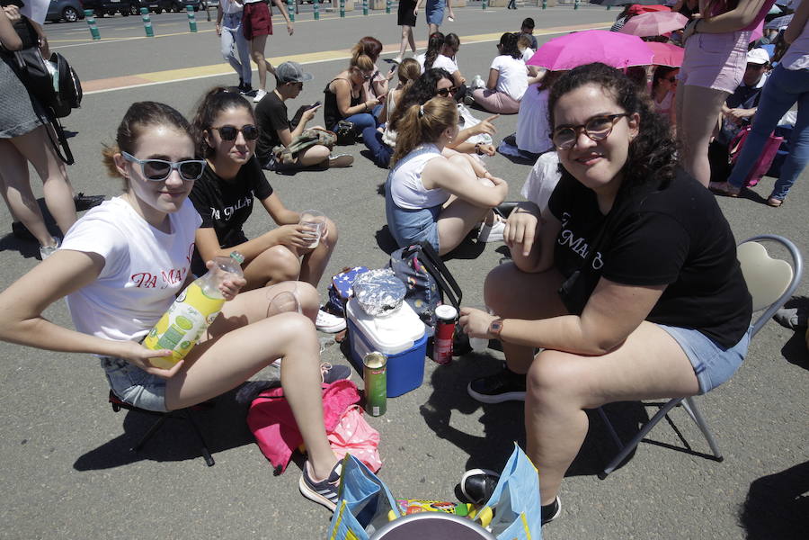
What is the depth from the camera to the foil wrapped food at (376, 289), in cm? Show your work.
Opposite edges: (352, 293), (406, 293)
Real size parallel to the image plane ≈ 29.2 cm
Size in pixels = 406 - 352 = 54 px
Focal length ≈ 480 px
Depth = focal length * real size / size in pixels = 480 * 29.2 / 54 = 259.6 cm
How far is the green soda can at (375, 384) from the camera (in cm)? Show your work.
Opposite edges: (375, 351), (375, 416)
Real size parallel to the image plane ≈ 31.5 cm
Size in pixels = 416 - 351 = 65 px
Depth = focal length * real size / size in pixels = 480 * 31.5 / 65 = 232.6 cm
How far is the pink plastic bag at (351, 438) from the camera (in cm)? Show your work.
Opposite edges: (340, 417), (377, 471)
Real size parallel to the image plane ≈ 30.3 cm
Size in pixels = sqrt((377 - 340)^2 + (471 - 417)^2) = 65 px
Depth = focal length * real size / size in pixels = 480 * 30.3 / 65 = 223.8 cm
